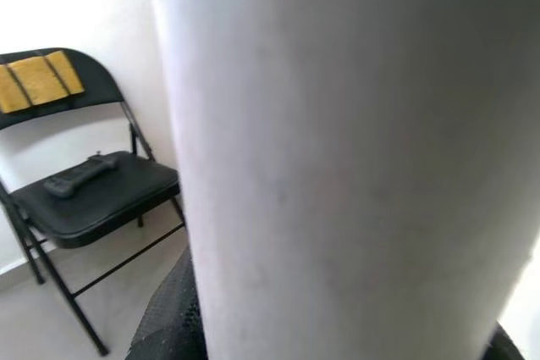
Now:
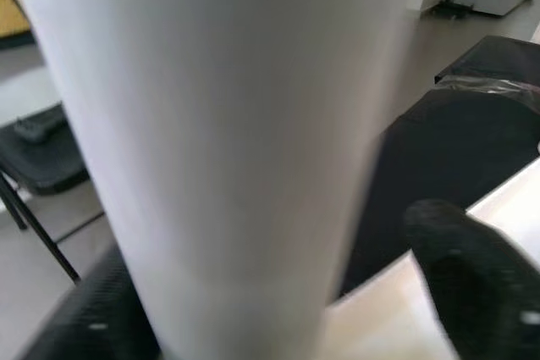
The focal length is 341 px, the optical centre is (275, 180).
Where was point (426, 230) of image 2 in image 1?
on the gripper
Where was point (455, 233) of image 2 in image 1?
on the gripper
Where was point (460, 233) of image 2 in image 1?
on the gripper
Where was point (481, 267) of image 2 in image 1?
on the gripper
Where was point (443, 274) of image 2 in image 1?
on the gripper
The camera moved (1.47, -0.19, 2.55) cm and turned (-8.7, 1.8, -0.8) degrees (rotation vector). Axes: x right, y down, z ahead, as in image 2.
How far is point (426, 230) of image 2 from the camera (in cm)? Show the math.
Match in image 1: it moves with the camera, so can't triangulate
Depth ≈ 8.4 cm
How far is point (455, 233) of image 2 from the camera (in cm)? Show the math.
Match in image 1: it moves with the camera, so can't triangulate
Depth ≈ 7.7 cm
